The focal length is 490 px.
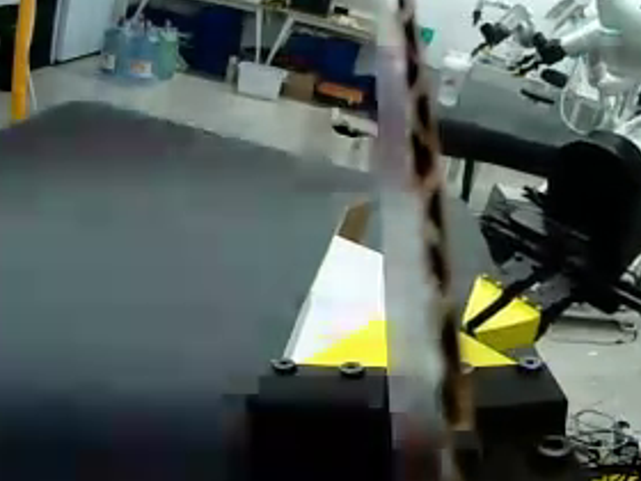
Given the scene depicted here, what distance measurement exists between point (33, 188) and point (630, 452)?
152.9 cm

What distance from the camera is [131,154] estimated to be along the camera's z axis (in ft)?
1.966

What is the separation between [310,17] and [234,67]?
2.644ft

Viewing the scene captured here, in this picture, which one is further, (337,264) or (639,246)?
(337,264)

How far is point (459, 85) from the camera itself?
138.1 cm

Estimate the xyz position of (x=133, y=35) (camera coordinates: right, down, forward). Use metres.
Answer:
(-1.499, -1.479, 3.300)

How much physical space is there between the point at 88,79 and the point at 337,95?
2187 millimetres

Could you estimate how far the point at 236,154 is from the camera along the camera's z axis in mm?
682

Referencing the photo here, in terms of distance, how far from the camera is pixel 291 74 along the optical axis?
410.1 cm

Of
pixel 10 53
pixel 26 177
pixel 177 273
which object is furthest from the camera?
pixel 10 53

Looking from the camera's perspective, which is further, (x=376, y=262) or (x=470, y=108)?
(x=470, y=108)

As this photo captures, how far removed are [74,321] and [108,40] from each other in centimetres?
376.9

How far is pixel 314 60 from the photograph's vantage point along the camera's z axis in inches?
168.47

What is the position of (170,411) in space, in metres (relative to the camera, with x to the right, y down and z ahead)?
(-0.097, 0.110, 0.285)

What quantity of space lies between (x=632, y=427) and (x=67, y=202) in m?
1.675

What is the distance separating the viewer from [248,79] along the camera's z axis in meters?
3.921

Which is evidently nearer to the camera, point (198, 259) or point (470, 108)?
point (198, 259)

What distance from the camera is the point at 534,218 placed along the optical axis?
0.323 meters

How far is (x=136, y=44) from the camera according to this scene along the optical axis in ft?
10.954

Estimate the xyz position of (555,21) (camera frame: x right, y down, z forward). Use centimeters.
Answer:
(106.8, -98.9, 186.4)

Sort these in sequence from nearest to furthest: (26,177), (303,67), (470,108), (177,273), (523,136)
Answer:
(177,273)
(26,177)
(523,136)
(470,108)
(303,67)

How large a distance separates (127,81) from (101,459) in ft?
12.441

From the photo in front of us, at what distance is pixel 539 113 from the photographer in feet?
5.672
